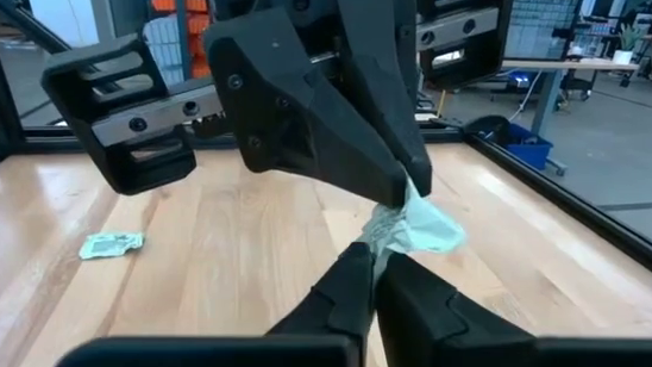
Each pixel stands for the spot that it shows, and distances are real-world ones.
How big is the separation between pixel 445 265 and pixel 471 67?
22.5 cm

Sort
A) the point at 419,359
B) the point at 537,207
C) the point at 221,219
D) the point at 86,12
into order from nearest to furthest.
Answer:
the point at 419,359 → the point at 221,219 → the point at 537,207 → the point at 86,12

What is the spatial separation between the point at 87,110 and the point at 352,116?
0.102 metres

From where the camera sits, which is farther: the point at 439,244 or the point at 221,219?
the point at 221,219

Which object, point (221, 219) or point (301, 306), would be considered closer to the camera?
point (301, 306)

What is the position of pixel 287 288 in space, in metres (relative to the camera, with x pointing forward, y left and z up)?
(0.327, 0.033, -0.090)

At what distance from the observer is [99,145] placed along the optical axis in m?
0.148

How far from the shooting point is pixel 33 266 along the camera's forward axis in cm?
33.8

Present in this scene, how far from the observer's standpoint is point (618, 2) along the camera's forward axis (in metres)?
4.131

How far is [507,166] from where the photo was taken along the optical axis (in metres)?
0.581

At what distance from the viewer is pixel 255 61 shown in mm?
126

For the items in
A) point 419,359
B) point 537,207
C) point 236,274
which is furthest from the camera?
point 537,207

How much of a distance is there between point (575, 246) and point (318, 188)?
0.977 feet

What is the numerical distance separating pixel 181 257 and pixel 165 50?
226.3cm

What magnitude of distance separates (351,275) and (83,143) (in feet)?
0.399

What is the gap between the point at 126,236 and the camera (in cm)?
38.0

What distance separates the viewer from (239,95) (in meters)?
0.138

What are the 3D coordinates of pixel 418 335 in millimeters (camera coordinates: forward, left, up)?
(67, -16, -27)

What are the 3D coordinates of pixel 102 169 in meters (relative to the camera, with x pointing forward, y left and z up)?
(0.154, 0.089, 0.005)

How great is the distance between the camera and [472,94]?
4.085 metres

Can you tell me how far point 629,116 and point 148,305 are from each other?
4992 mm

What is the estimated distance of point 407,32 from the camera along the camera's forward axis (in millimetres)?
142

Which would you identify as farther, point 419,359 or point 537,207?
point 537,207
